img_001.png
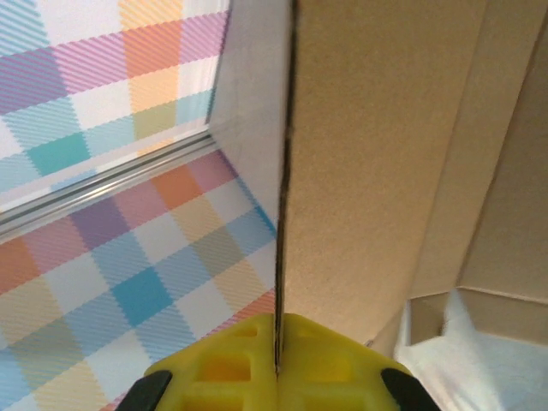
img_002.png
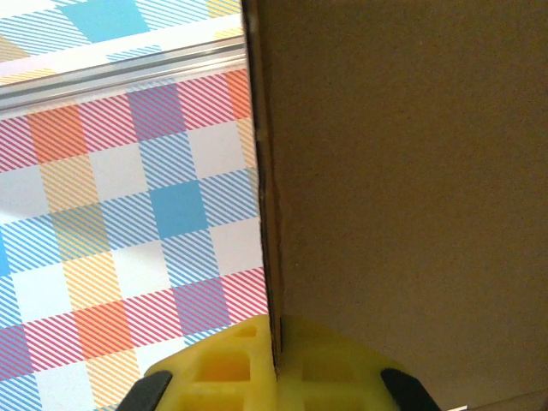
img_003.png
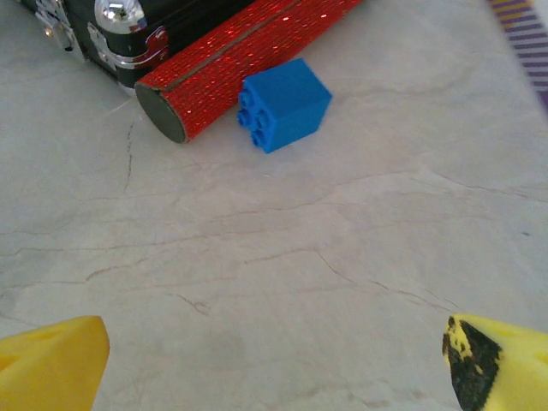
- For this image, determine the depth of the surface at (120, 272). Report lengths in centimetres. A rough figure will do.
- approx. 16 cm
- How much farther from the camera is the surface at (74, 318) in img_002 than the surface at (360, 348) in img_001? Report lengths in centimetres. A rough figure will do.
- 51 cm
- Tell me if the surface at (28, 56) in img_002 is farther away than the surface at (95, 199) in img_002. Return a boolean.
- false
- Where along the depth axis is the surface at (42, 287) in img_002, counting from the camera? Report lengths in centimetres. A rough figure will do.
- approx. 58 cm
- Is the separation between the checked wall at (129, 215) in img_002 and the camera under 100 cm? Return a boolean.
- true
